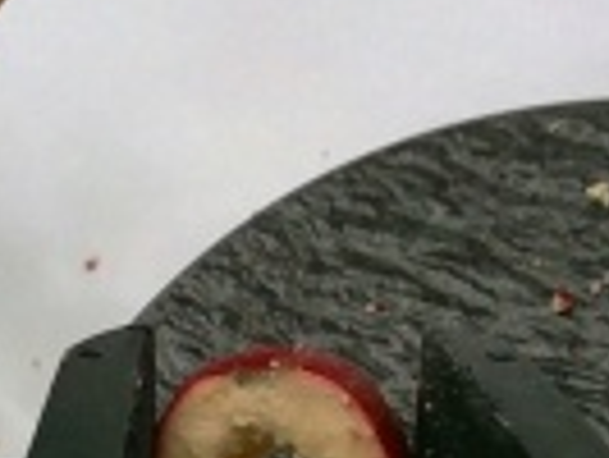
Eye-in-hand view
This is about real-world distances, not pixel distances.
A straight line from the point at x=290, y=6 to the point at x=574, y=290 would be 14.4 cm long.
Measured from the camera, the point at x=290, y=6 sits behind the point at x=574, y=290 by 10.7 cm.
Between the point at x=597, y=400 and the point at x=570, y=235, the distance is 3.5 cm.
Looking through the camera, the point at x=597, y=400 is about 18.6 cm away.
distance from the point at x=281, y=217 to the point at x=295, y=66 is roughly 7.8 cm
